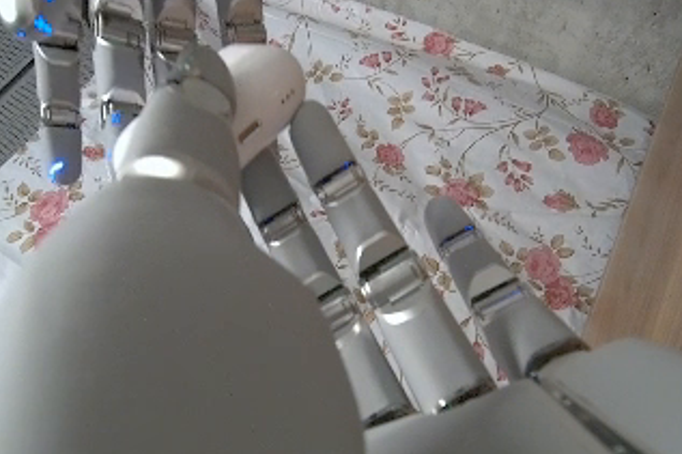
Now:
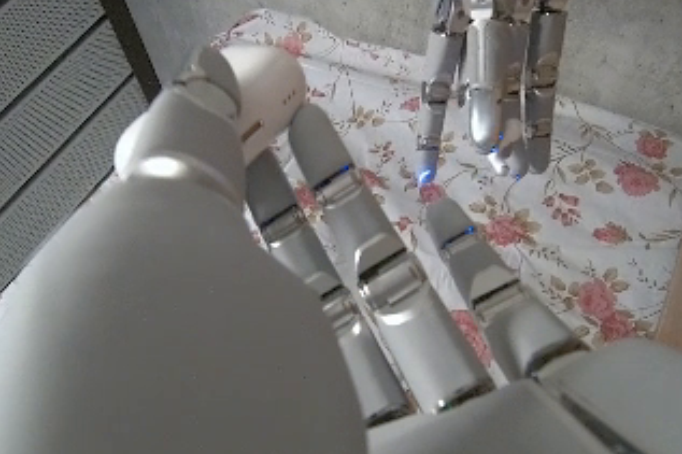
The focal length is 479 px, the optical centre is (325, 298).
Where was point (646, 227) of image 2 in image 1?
[593, 195]
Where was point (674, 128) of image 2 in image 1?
[627, 99]
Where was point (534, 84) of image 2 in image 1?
moved
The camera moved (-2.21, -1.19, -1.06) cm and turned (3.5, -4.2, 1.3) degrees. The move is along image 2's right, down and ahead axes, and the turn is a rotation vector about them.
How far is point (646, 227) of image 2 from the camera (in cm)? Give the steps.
In image 1: (593, 195)
Lens distortion: small, but non-square pixels can throw off triangulation
Depth: about 71.5 cm
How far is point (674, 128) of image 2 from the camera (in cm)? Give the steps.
In image 1: (627, 99)
Lens distortion: small, but non-square pixels can throw off triangulation
Depth: about 89.9 cm
